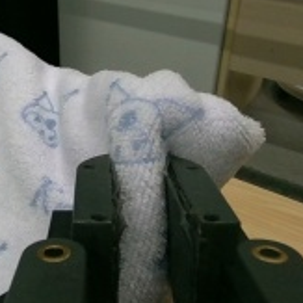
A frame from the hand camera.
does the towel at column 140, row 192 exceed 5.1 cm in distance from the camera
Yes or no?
Yes.
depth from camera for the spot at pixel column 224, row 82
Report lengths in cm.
~149.5 cm.
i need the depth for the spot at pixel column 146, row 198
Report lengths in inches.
~3.7 in.
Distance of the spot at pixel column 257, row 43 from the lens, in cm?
~138.1 cm.
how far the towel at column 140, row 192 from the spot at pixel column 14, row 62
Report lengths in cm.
~9.8 cm.
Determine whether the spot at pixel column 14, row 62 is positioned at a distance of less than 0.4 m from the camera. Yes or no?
Yes.
